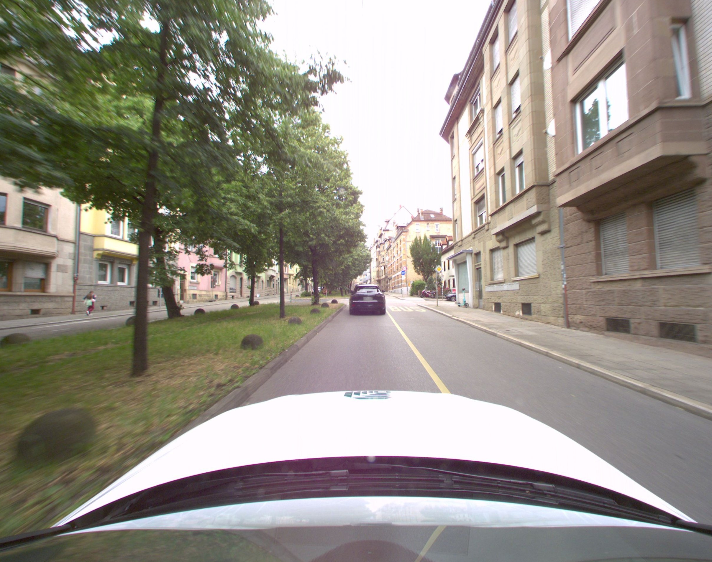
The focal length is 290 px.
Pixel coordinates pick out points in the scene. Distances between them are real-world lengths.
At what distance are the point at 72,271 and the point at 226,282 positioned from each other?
19.3 m

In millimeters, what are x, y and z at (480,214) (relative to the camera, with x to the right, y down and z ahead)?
(7676, -4000, 17386)

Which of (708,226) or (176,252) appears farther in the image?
(176,252)

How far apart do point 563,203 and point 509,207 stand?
389 cm

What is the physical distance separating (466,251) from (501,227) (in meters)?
5.09

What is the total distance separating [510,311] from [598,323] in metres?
5.22

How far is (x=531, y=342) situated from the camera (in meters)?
7.13

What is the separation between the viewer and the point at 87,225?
19.4m

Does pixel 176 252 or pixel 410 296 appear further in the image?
pixel 410 296

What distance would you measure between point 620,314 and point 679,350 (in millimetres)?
1669

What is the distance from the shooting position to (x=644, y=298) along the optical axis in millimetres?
6624

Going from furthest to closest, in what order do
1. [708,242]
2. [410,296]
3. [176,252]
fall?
1. [410,296]
2. [176,252]
3. [708,242]

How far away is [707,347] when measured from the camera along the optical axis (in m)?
5.35

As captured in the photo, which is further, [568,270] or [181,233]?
[181,233]

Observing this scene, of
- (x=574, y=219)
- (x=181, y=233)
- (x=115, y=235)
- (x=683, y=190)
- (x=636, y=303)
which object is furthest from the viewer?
(x=115, y=235)

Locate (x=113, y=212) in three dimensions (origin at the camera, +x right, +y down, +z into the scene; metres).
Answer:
(-9.62, -2.66, 11.62)

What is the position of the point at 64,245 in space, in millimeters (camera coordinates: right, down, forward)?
(-17689, -2136, 17889)

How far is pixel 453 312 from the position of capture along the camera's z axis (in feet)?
50.5

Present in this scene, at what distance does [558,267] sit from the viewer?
382 inches

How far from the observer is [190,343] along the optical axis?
656cm

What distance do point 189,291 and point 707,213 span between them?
34.2 meters

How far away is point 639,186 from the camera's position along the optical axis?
21.4 feet

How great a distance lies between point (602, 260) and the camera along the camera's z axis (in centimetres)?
800
